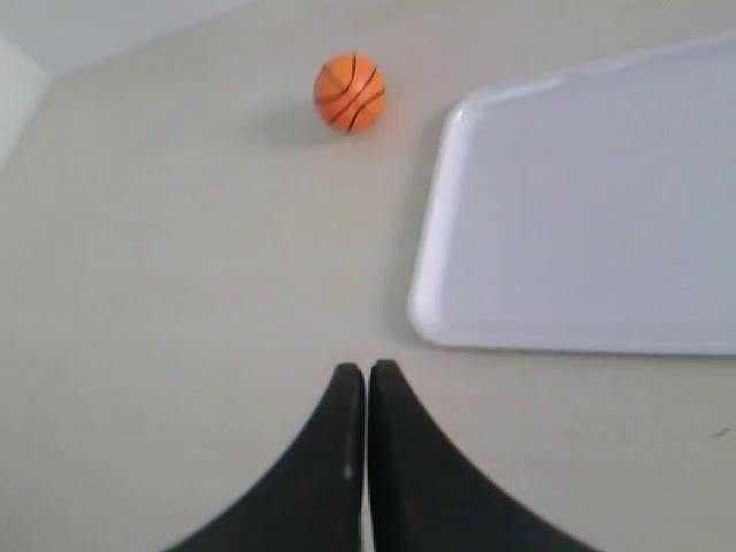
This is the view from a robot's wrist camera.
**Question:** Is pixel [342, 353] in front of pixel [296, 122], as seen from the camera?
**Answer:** Yes.

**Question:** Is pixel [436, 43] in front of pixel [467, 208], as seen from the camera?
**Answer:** No.

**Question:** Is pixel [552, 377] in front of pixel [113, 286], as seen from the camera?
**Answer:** Yes.

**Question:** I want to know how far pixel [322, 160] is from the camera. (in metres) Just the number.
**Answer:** 0.495

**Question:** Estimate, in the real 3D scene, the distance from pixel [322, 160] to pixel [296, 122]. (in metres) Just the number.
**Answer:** 0.071

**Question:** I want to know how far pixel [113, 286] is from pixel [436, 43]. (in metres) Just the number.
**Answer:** 0.390

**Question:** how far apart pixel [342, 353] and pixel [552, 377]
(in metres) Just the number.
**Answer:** 0.142

